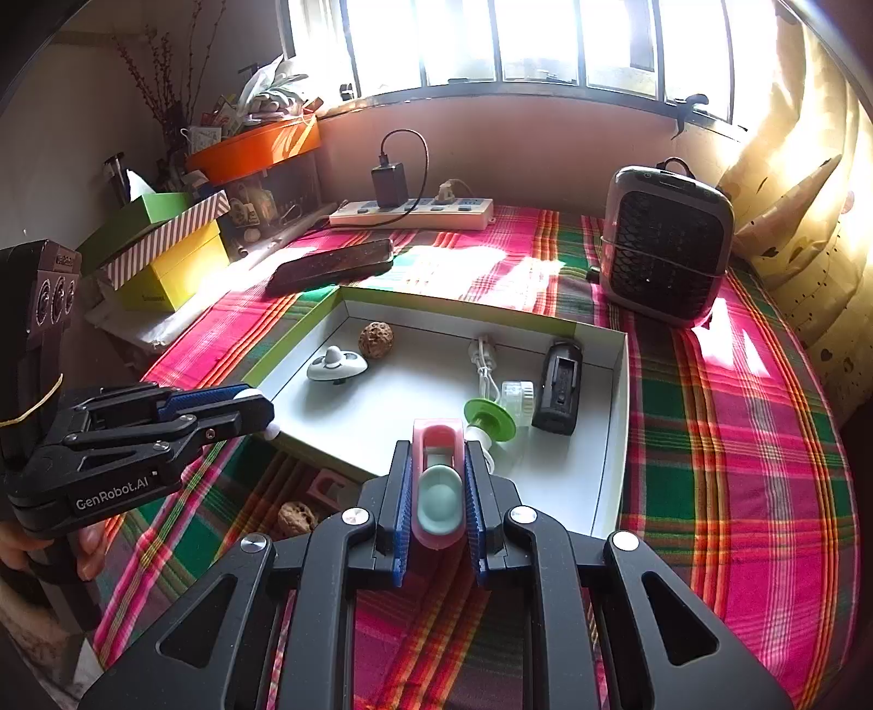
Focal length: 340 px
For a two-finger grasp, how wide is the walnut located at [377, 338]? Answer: Approximately 2.6 centimetres
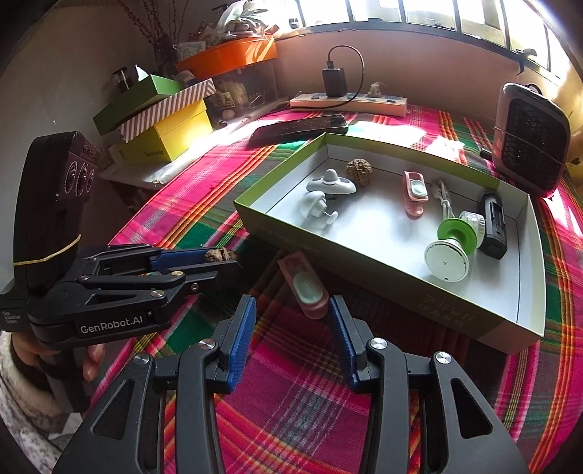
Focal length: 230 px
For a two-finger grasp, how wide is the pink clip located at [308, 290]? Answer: Approximately 1.7 centimetres
